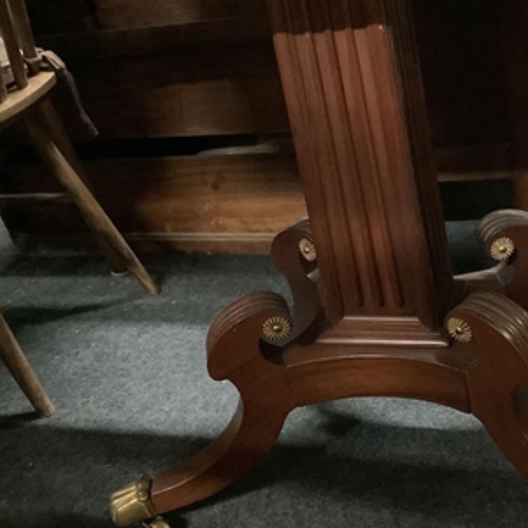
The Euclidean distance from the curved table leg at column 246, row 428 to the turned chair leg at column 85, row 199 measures 0.66 metres.
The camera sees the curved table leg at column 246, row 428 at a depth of 1.42 metres.
